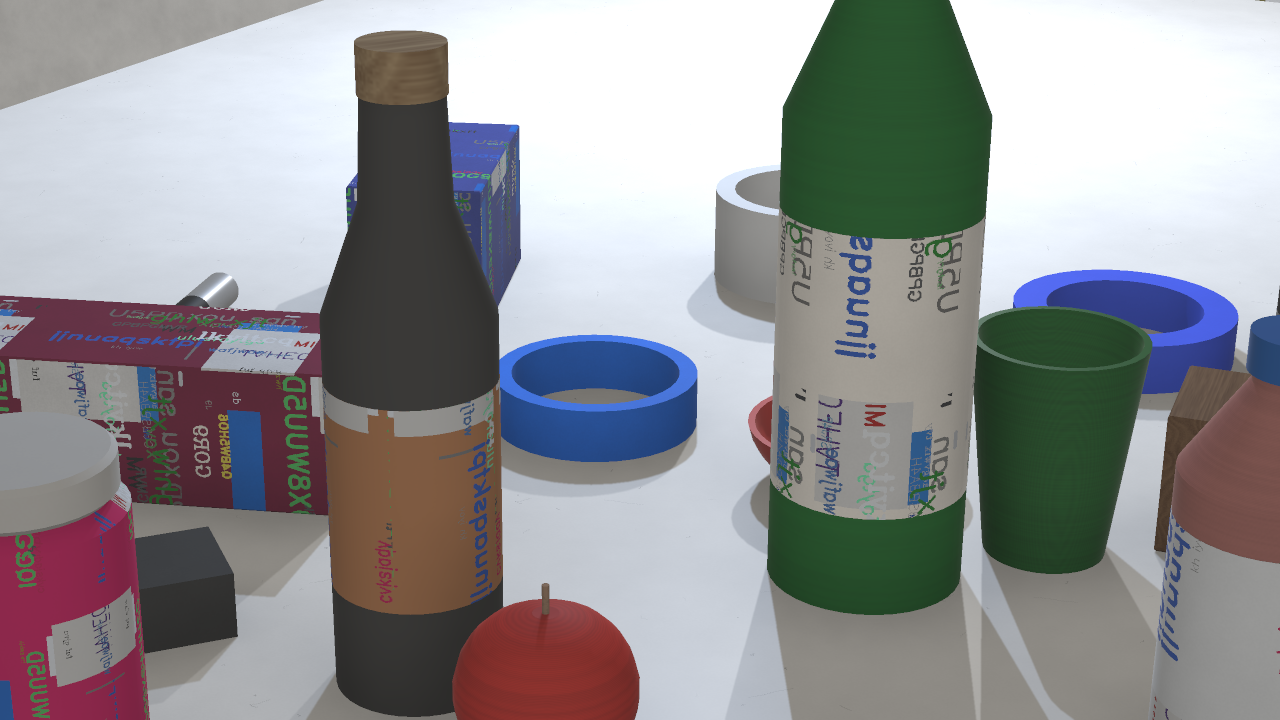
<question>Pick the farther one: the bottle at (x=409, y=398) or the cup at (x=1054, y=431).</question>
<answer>the cup</answer>
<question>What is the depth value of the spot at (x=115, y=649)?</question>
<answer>68.9 centimetres</answer>
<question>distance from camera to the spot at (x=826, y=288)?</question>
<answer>80.0 centimetres</answer>
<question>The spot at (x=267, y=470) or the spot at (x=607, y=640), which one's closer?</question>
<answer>the spot at (x=607, y=640)</answer>
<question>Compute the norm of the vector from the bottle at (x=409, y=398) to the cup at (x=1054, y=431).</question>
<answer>26.2 centimetres</answer>
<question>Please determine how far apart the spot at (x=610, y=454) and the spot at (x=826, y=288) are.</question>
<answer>19.8 centimetres</answer>
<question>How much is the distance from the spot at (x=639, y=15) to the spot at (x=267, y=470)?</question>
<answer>92.7 centimetres</answer>
